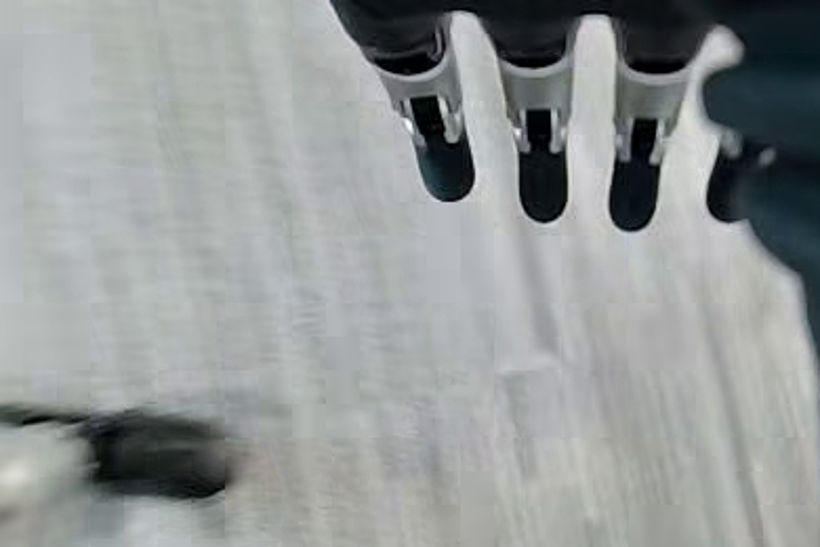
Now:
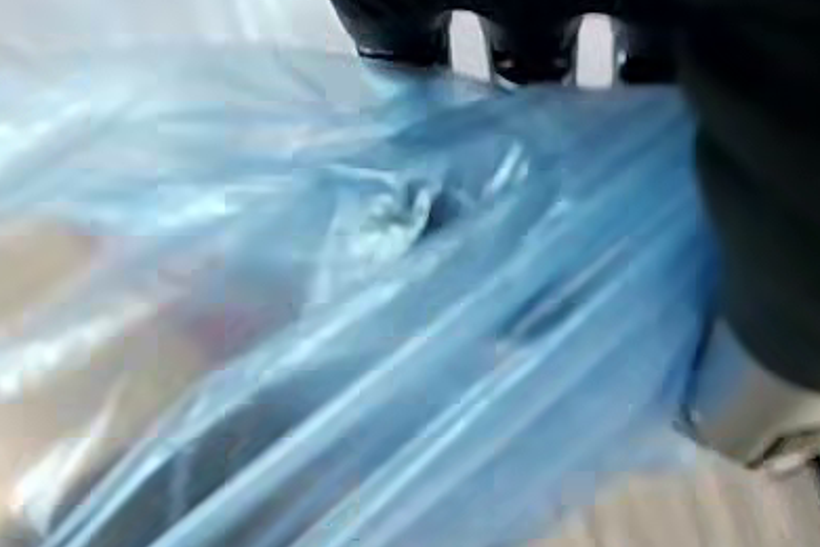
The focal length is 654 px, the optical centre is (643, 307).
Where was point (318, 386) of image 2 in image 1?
out of view
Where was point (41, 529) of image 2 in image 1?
out of view
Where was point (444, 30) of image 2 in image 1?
on the gripper
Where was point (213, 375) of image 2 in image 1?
out of view
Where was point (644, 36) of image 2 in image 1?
on the gripper
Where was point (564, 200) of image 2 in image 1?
out of view
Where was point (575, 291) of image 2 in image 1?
out of view
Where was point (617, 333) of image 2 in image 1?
out of view
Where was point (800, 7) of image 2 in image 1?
on the gripper
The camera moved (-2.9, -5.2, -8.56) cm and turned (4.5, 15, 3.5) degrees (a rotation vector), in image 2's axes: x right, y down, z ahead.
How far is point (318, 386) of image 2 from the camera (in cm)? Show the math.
In image 1: out of view, so can't triangulate
Depth by eye ≈ 10.6 cm
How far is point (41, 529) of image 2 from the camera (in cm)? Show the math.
In image 1: out of view, so can't triangulate
Depth by eye ≈ 9.5 cm
